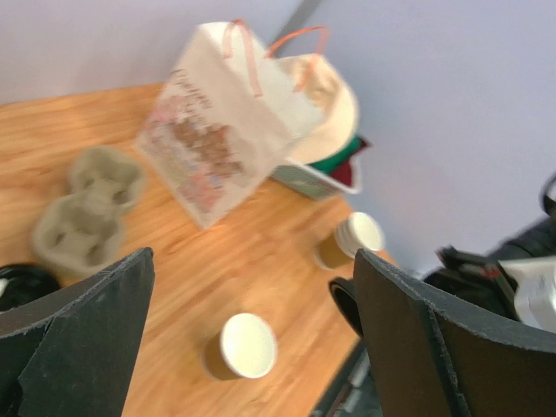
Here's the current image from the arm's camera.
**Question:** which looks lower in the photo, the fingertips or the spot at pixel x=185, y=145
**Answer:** the fingertips

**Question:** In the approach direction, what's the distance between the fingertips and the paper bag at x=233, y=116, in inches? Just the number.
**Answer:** 15.0

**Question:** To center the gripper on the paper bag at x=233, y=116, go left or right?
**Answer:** left

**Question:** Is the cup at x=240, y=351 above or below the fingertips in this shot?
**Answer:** below

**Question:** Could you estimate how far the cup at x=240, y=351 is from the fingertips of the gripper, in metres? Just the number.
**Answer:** 0.404

